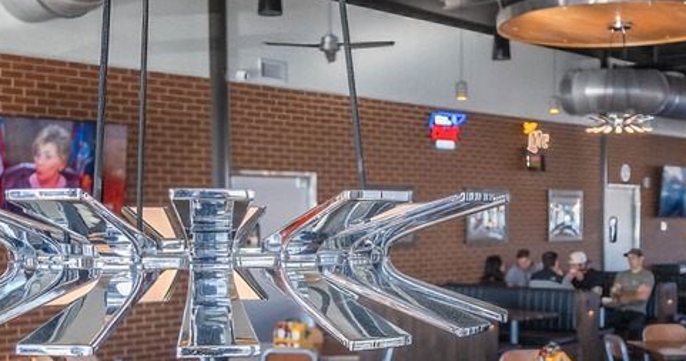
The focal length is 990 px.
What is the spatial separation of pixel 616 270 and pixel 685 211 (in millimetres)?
2079

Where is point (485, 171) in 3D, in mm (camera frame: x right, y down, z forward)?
(1632, -87, 11283)

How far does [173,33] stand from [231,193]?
7.30 m

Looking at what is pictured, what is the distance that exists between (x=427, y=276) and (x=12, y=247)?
370 inches

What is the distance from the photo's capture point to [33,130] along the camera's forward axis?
724cm

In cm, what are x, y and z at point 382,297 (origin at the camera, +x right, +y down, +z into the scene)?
(5, 16, 131)

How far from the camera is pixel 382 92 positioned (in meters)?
10.1

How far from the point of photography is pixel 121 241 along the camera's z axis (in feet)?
3.96

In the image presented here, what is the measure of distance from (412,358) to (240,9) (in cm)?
339

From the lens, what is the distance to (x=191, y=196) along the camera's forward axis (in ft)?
3.65

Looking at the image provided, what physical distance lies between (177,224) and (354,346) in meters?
0.26

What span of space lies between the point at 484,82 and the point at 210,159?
4087mm

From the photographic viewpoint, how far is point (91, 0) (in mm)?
6560

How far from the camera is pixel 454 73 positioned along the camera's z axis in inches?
431

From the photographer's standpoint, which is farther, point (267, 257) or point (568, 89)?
point (568, 89)

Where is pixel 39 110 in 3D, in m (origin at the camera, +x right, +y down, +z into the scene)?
(-2.22, -0.50, 7.40)

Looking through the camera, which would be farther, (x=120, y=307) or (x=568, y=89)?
(x=568, y=89)

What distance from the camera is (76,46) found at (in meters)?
7.62

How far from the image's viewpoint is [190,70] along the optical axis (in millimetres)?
8307

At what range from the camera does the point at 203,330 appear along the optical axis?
3.67ft
